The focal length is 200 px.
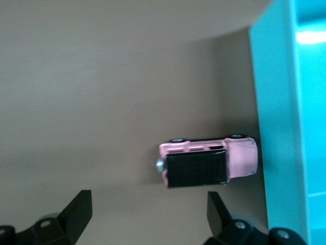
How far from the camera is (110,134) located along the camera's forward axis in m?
0.234

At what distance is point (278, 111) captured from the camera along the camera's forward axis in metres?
0.173

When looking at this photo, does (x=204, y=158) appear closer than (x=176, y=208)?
Yes

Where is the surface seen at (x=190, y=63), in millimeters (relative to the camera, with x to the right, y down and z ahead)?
(29, -67, 221)

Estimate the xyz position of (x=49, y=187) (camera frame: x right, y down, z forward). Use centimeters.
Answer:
(-14.3, 7.9, 24.3)

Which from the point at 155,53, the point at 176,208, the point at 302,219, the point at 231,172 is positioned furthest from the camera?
the point at 176,208

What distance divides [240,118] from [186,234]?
0.158 m

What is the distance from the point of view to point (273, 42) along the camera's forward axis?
16.2 cm

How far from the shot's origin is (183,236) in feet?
0.816

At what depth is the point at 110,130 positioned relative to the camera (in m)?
0.233

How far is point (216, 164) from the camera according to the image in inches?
7.48

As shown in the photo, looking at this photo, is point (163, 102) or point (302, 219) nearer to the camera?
point (302, 219)

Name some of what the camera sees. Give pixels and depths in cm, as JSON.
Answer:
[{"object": "pink jeep toy", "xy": [207, 161], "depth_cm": 19.0}]

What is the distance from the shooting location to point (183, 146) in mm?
206

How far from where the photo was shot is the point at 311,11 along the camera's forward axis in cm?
18.9

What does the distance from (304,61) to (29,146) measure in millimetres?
330

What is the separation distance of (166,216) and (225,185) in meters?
0.084

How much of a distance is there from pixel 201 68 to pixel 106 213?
21.1 cm
